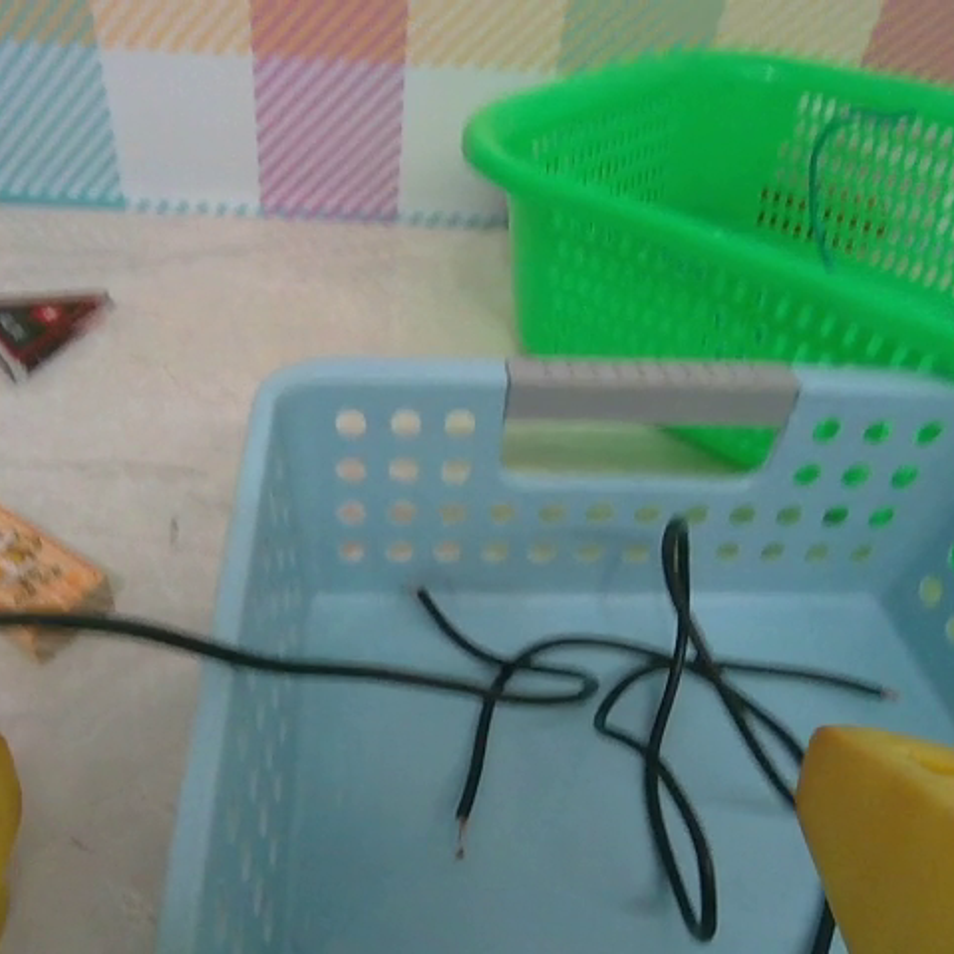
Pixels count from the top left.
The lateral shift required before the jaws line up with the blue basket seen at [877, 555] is 15.1 cm to the right.
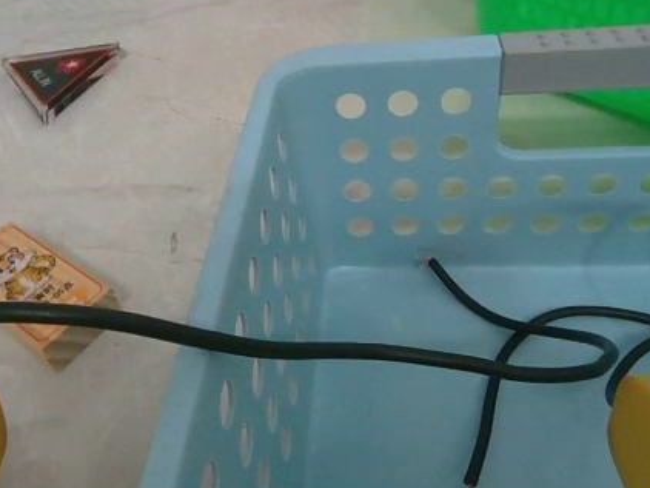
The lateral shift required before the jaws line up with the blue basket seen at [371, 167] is 2.0 cm to the right.
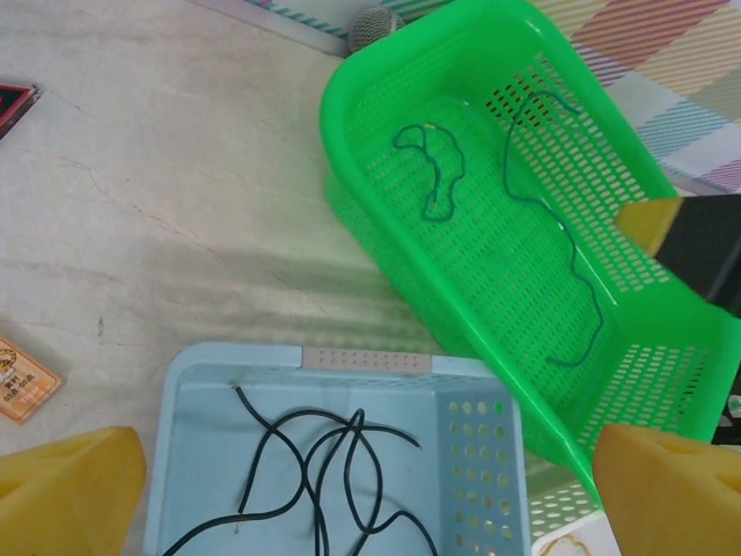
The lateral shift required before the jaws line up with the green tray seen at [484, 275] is 10.7 cm to the right.
